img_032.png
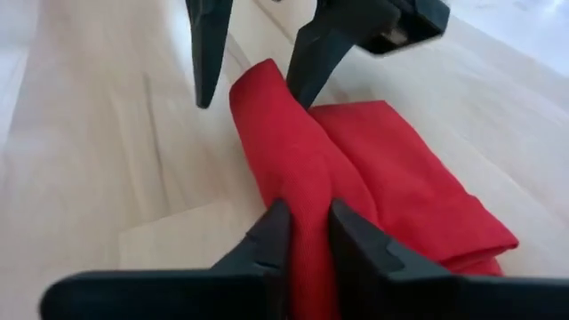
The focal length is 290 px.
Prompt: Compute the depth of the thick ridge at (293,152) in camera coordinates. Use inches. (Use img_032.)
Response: 4 inches.

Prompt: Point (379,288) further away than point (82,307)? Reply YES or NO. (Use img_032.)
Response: YES.

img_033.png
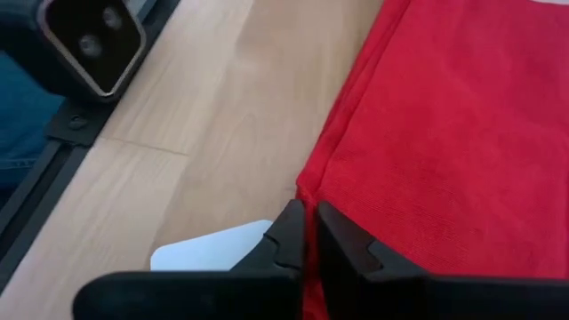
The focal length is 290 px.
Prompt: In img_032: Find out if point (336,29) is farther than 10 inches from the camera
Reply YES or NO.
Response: NO.

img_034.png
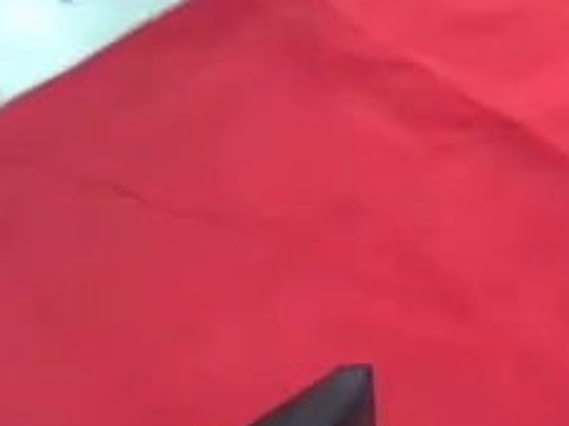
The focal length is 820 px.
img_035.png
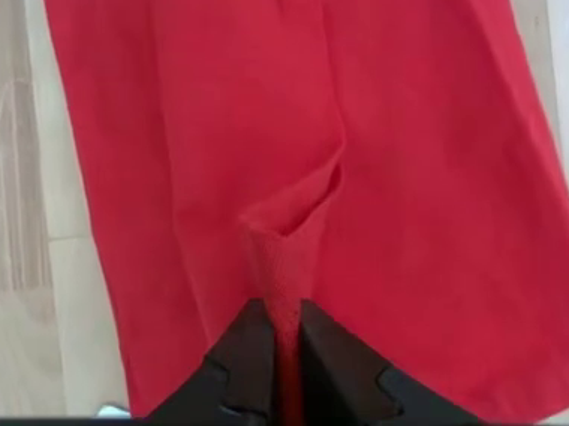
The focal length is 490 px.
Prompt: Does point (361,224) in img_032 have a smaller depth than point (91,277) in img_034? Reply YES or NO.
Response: YES.

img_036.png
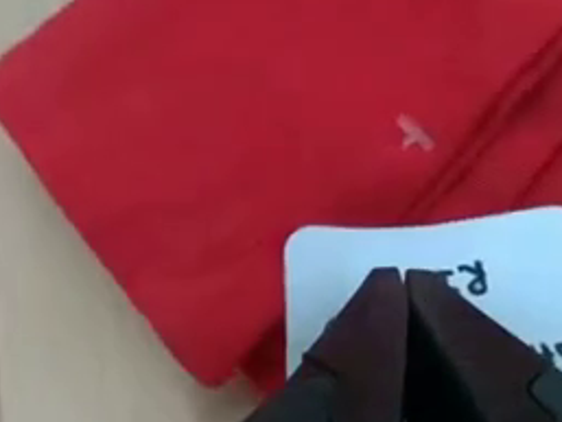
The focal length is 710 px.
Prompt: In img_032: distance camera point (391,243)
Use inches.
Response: 3 inches.

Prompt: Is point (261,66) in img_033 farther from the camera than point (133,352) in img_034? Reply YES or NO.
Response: NO.

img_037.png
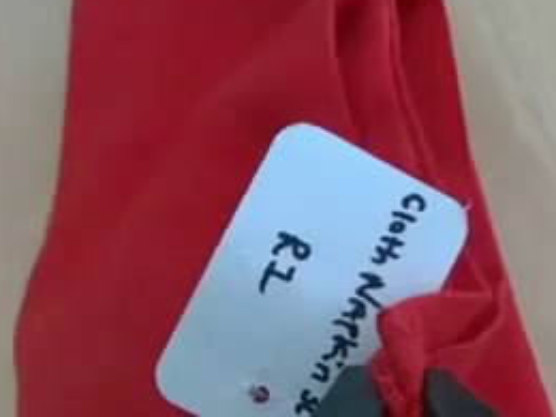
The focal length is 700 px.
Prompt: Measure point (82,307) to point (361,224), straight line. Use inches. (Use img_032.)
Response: 3 inches.

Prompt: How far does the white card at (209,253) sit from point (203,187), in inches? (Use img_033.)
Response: 1 inch.

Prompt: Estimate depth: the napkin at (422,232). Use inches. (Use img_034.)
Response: 8 inches.

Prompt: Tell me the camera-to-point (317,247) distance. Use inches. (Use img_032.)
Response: 3 inches.

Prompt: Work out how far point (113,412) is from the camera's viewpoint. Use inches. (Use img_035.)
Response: 8 inches.

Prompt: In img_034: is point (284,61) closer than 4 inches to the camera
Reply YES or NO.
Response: NO.

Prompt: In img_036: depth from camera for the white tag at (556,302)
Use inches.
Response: 4 inches.

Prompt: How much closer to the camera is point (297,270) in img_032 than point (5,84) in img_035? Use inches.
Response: 5 inches.

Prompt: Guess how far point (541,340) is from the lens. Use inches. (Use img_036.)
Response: 4 inches.

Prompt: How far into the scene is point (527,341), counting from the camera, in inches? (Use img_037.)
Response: 7 inches.

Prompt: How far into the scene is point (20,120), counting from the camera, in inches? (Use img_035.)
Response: 8 inches.

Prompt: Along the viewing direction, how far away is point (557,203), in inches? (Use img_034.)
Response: 8 inches.

